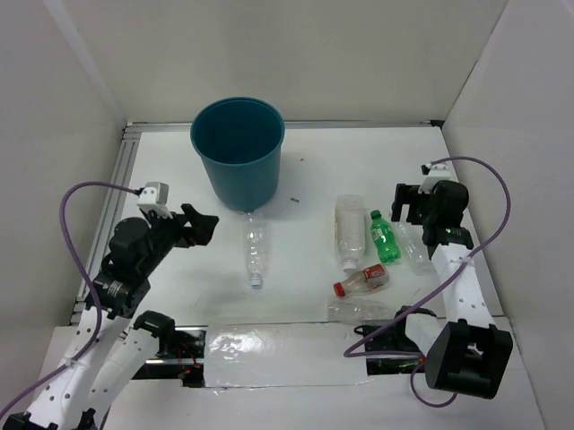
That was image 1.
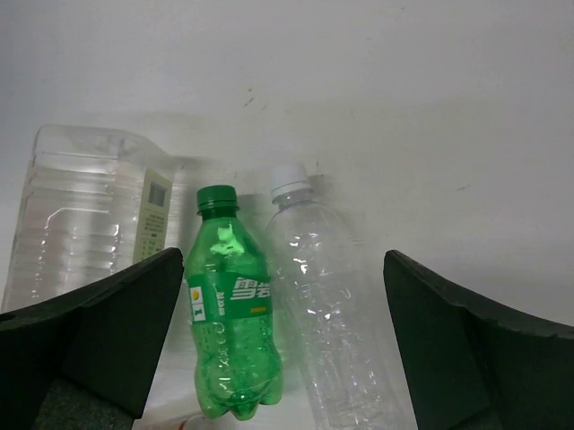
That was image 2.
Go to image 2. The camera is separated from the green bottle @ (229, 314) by 22.9 centimetres.
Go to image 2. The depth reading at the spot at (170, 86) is 31.6 centimetres.
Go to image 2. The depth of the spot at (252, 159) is 30.5 centimetres.
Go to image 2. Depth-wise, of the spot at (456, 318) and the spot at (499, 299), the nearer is the spot at (456, 318).
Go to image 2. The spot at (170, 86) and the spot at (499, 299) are 33.7 centimetres apart.
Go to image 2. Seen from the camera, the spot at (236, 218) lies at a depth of 26.4 centimetres.
